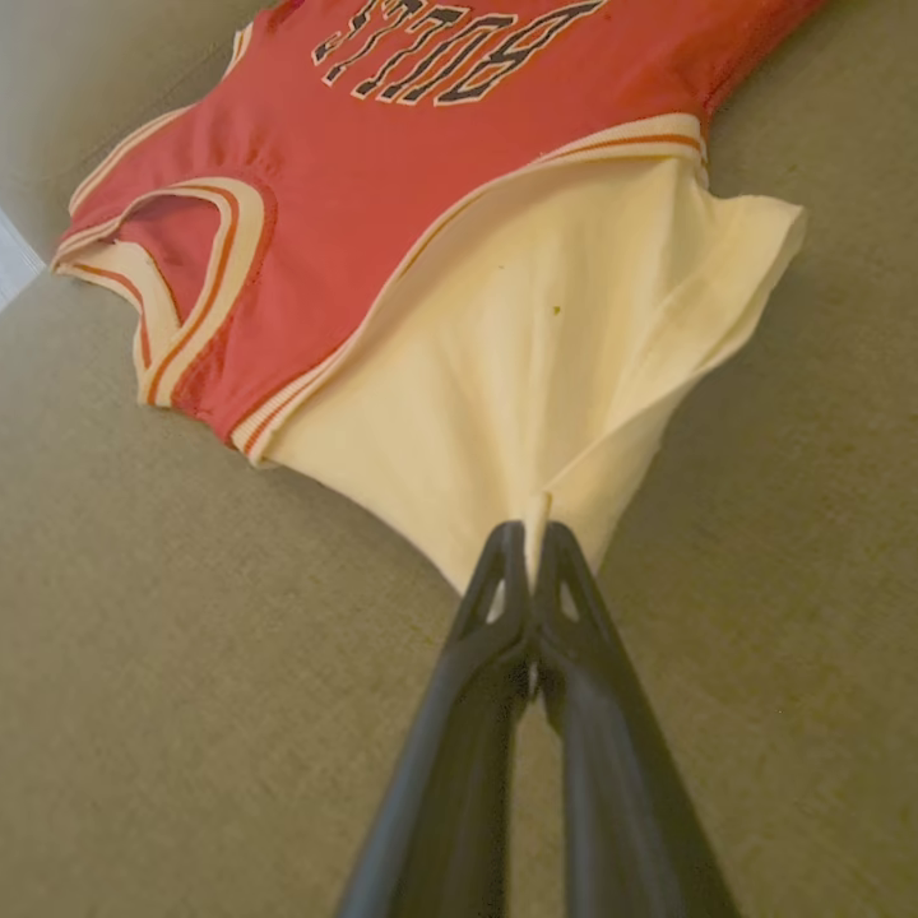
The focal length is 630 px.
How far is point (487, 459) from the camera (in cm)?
15.0
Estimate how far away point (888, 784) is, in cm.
13.0
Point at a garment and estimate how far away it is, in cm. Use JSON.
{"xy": [390, 106], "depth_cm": 24.8}
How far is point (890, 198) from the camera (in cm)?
17.6
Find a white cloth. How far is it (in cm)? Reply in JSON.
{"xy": [583, 295], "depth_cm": 16.0}
